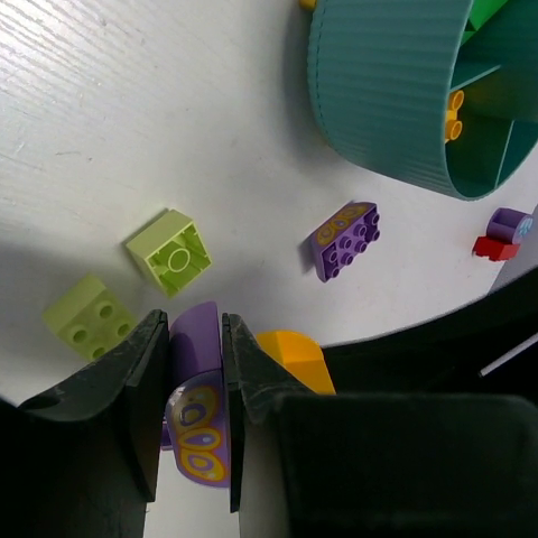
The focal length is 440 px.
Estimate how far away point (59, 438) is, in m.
0.049
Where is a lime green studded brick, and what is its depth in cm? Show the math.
Position in the image: (167, 249)
Opposite edges: (151, 224), (193, 279)
Size in the image = sqrt((193 - 151)**2 + (279 - 224)**2) = 69 px
Real size ~ 3.6 cm
Depth = focal length * real size / size in the image = 440 * 3.6 / 69 = 23.0 cm
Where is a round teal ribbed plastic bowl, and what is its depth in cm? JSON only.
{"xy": [383, 58], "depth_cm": 19.1}
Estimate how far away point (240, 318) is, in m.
0.135
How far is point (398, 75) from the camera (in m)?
0.188
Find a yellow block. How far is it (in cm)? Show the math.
Position in the image: (289, 348)
Opposite edges: (271, 331), (331, 381)
Size in the image = sqrt((331 - 271)**2 + (381 - 331)**2) = 78 px
Real size ~ 2.7 cm
Depth = focal length * real size / size in the image = 440 * 2.7 / 78 = 15.2 cm
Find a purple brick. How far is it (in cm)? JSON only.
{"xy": [346, 234], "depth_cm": 31.6}
